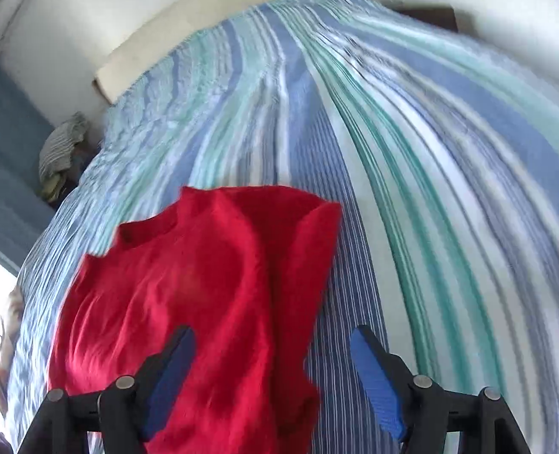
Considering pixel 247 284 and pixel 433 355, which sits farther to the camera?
pixel 247 284

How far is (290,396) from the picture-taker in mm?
117

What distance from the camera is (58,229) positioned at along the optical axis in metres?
0.739

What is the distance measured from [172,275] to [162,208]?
5.20 inches

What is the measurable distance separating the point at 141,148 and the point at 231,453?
0.789 metres

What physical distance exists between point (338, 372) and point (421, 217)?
11.2 centimetres

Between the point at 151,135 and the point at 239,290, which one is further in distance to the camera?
the point at 151,135

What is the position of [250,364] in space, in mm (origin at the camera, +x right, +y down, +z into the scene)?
(-16, 77, 134)

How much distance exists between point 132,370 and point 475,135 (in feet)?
1.124

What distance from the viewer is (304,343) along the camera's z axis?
137 millimetres

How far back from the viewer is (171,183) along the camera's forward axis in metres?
0.358

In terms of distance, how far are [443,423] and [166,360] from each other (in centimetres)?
9.0

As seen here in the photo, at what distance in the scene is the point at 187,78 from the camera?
984 mm

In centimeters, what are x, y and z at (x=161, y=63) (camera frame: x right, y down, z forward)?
(-62.6, -93.3, 114.0)

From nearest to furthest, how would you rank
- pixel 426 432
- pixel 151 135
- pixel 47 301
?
pixel 426 432 → pixel 47 301 → pixel 151 135

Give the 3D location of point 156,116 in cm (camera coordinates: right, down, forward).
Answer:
(-48.2, -45.9, 91.0)

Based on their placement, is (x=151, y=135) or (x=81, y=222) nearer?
(x=81, y=222)

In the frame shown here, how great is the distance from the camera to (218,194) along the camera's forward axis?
24.6 centimetres

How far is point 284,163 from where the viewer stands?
25.5 centimetres

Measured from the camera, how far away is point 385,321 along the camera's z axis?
0.133 metres

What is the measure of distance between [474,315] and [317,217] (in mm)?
118

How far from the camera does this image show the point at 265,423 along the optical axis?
0.106m

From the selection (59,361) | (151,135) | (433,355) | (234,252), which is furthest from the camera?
(151,135)
